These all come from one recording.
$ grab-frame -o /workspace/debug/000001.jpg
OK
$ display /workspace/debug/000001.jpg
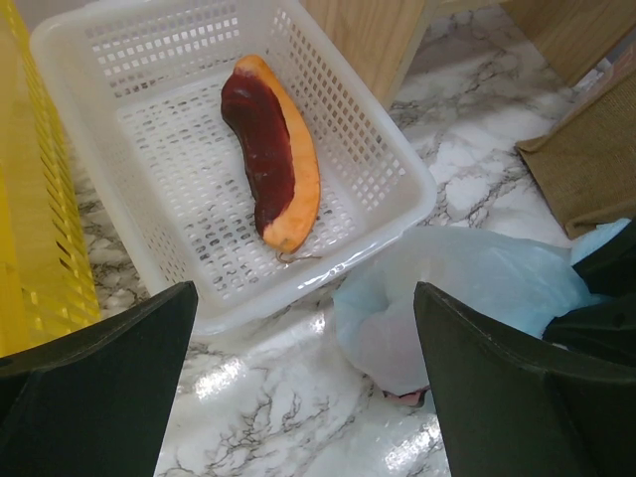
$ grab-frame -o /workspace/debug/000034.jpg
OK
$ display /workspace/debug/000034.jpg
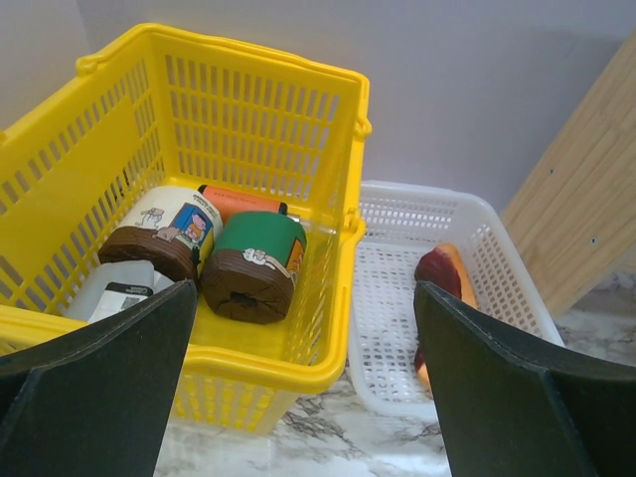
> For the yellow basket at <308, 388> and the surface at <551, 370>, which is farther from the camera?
the yellow basket at <308, 388>
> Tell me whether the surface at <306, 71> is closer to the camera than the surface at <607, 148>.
nope
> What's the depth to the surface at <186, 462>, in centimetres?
~40 cm
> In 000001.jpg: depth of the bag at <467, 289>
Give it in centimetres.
~26 cm
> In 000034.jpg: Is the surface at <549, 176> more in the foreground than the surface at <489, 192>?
yep
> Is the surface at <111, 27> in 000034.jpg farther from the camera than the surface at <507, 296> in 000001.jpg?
yep
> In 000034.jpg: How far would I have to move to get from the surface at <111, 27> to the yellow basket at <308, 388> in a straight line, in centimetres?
~55 cm
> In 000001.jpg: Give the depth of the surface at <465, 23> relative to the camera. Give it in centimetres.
~62 cm
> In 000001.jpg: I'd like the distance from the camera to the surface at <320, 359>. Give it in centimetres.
~39 cm
